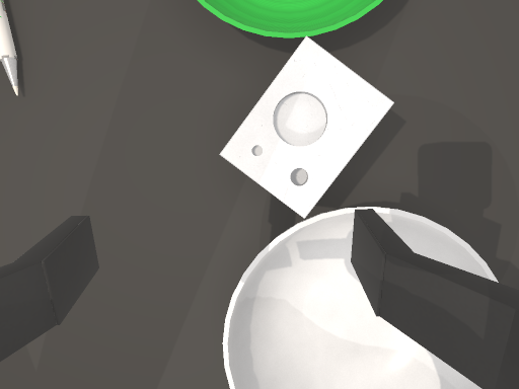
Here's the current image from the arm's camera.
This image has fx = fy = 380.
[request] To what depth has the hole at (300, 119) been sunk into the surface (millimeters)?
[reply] 6 mm
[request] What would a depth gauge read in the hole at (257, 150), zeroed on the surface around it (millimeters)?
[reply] 4 mm
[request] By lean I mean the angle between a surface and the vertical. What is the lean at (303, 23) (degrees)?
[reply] 41 deg
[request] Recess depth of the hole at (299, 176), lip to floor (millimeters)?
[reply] 9 mm
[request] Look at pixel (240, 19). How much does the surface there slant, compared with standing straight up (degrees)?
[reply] 35 deg
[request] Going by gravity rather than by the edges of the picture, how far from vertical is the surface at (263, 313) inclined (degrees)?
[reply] 45 deg
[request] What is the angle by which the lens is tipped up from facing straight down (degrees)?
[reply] 5 deg
